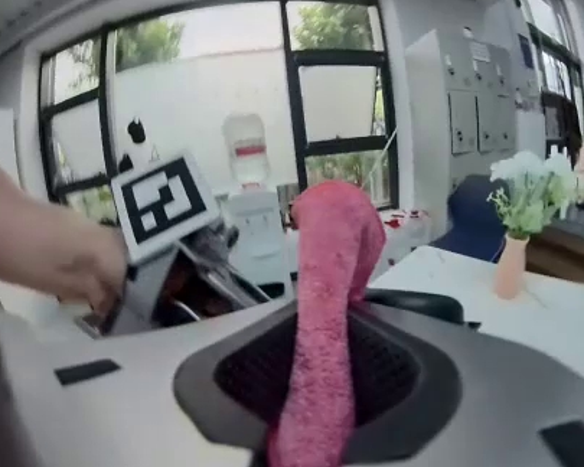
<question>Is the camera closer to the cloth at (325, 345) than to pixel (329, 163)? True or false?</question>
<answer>true</answer>
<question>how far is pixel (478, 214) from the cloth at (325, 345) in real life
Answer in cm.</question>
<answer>153.1</answer>
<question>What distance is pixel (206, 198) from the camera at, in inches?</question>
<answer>5.5</answer>
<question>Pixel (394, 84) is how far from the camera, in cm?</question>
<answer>153.1</answer>
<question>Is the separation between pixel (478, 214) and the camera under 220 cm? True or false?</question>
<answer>true</answer>
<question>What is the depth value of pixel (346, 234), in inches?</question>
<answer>4.1</answer>
